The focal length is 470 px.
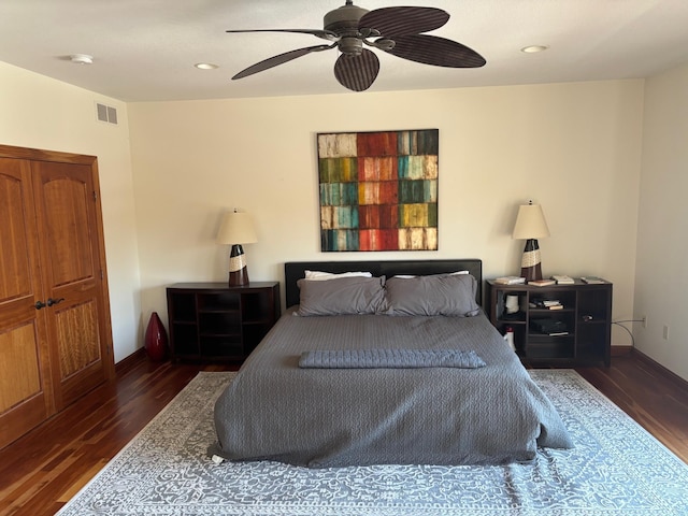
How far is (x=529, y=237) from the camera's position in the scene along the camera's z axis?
4.05 meters

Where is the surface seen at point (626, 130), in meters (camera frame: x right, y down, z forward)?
(2.51, -1.13, 4.16)

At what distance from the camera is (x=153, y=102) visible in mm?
4496

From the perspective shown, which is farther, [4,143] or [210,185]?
[210,185]

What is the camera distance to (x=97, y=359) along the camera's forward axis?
13.0 feet

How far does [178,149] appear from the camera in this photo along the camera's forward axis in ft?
14.9

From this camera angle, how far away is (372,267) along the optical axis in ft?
14.6

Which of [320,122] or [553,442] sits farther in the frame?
[320,122]

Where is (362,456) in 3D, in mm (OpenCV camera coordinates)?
(106, 1115, 2631)

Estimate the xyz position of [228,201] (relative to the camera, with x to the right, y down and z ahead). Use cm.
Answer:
(-113, -55, 456)

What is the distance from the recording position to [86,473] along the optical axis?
2666mm

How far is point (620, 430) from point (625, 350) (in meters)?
1.66

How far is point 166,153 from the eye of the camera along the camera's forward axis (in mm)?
4559

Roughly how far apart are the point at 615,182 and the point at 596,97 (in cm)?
78

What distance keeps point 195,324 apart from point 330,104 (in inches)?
95.0

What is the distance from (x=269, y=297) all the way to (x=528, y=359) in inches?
95.2

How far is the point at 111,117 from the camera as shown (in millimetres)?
4266

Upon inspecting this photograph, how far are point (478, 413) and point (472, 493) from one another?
1.33 ft

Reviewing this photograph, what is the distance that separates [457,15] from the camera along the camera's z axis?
251 centimetres

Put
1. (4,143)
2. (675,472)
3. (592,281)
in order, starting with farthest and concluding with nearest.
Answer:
(592,281)
(4,143)
(675,472)

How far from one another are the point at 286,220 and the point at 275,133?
83 cm

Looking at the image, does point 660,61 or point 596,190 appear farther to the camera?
point 596,190

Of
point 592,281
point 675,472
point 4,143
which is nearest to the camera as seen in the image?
point 675,472
